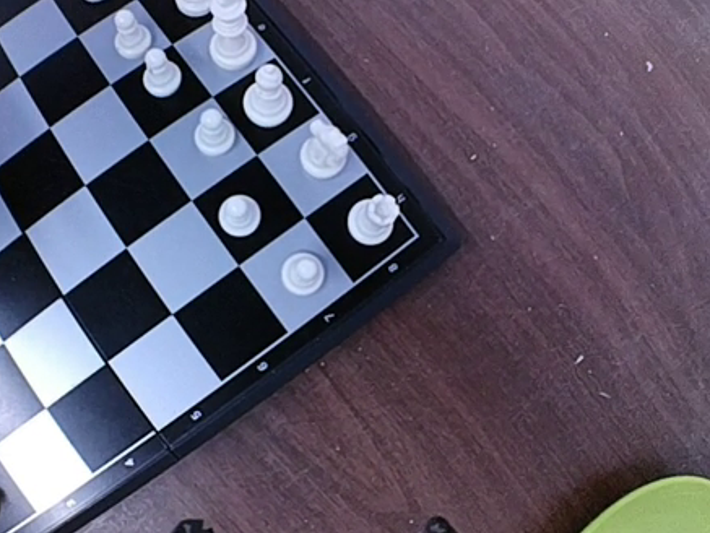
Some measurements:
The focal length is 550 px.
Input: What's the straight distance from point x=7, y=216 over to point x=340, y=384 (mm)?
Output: 154
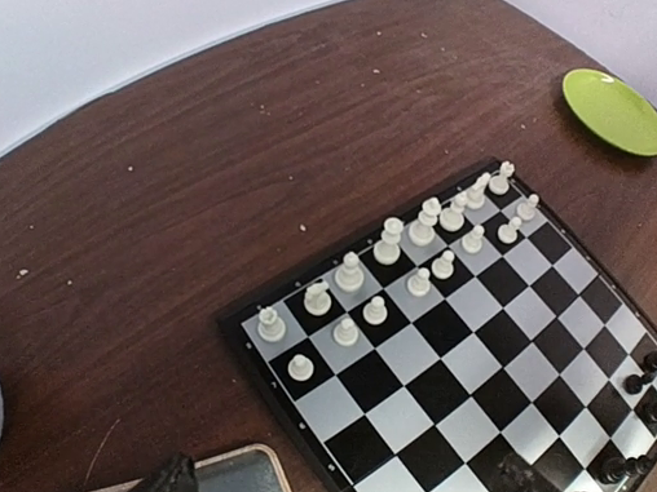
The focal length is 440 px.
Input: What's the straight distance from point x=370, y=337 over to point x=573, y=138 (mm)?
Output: 332
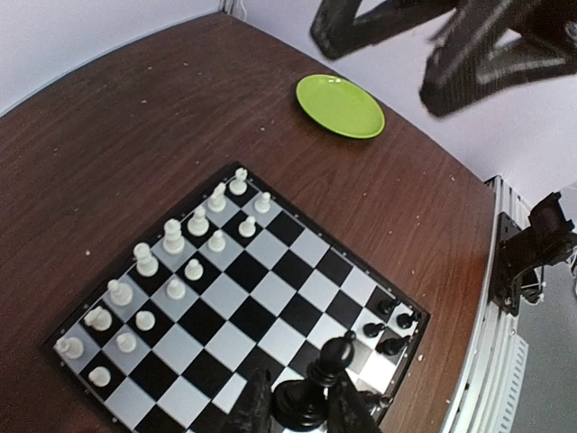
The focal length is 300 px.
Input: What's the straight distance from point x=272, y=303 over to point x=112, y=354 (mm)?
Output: 149
